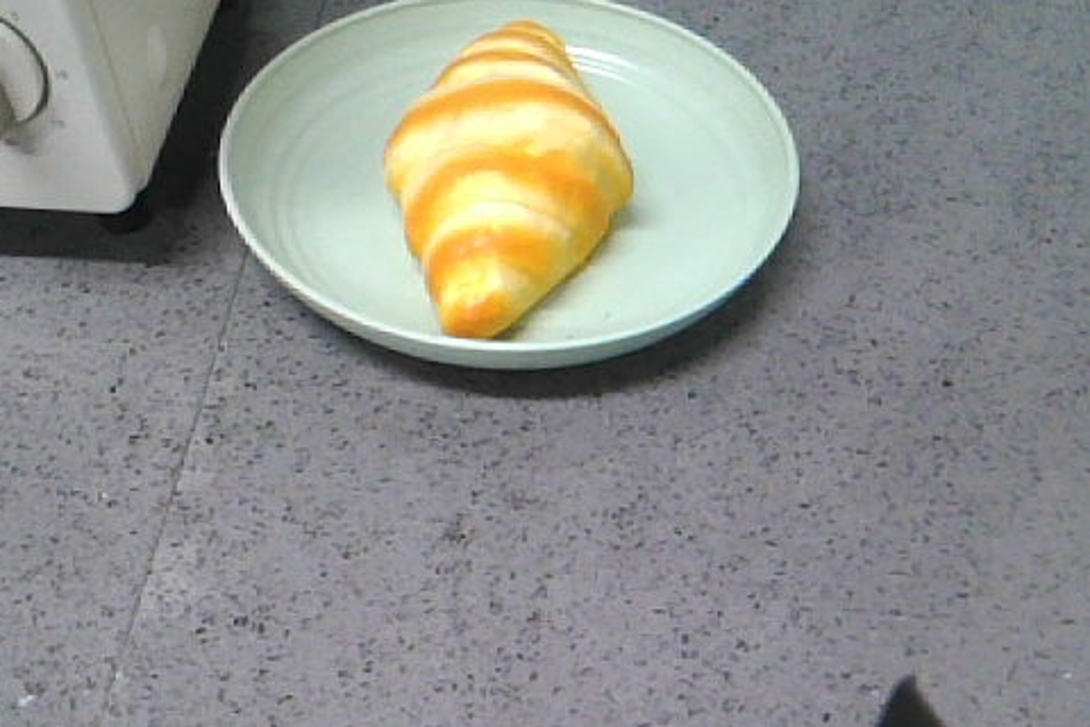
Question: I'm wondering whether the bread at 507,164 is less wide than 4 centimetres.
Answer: no

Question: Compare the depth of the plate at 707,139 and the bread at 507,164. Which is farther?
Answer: the plate

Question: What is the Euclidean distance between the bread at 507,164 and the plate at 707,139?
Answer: about 101 millimetres

